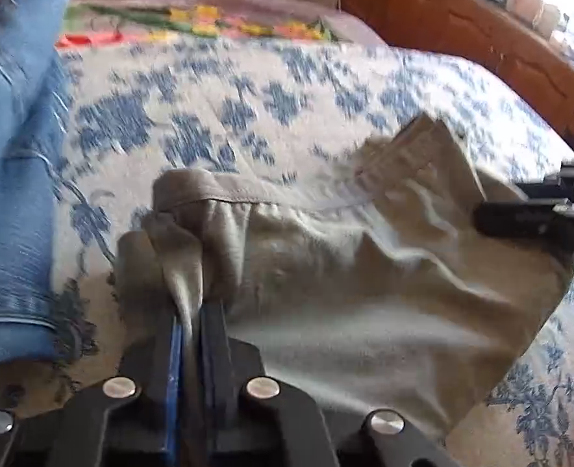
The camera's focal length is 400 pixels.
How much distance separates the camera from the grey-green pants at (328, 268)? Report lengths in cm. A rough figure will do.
15
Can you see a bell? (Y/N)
N
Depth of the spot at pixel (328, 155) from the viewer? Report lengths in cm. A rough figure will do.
24
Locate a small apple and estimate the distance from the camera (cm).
small apple not visible
